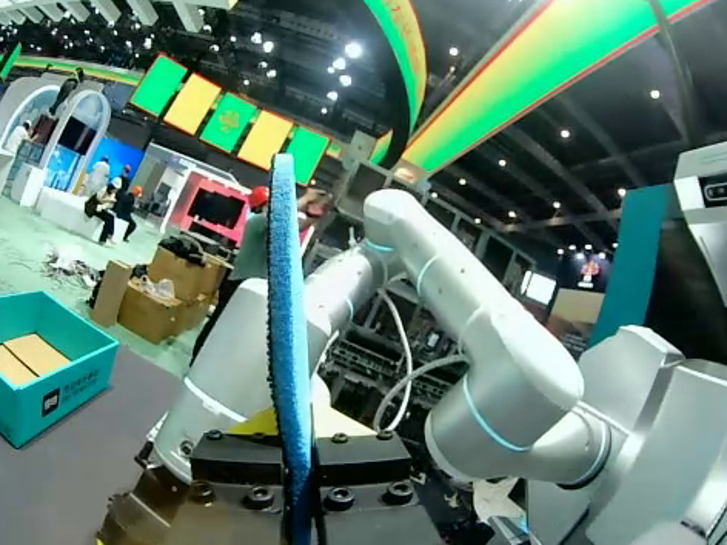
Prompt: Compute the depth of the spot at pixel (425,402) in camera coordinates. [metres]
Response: Approximately 2.52 meters

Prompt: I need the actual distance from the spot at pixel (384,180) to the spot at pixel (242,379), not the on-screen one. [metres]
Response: Approximately 2.22 meters

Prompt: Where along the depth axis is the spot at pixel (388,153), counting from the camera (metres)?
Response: Approximately 6.34 meters

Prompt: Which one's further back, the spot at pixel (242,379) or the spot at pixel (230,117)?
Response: The spot at pixel (230,117)

